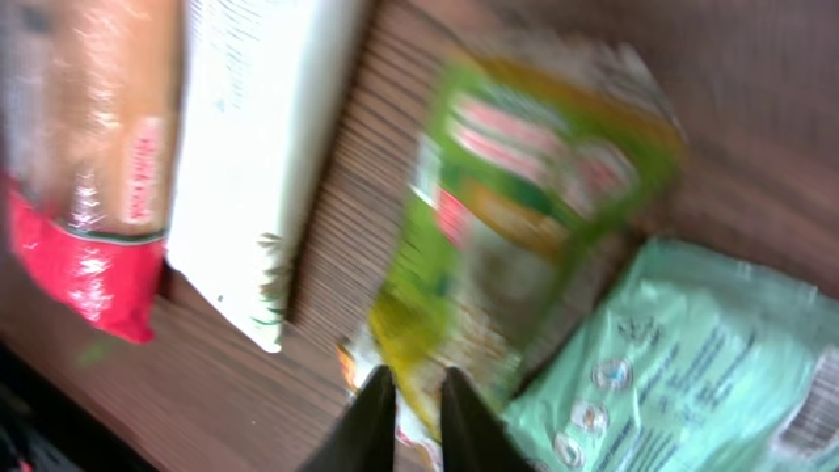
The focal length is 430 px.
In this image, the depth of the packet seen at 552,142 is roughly 8.8 centimetres.
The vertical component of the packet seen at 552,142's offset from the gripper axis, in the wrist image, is 5.2 centimetres up.
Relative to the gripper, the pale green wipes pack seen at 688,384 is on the right.
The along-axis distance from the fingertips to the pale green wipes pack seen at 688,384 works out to 1.7 centimetres.
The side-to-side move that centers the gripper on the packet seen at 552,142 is 2.8 centimetres to the right.
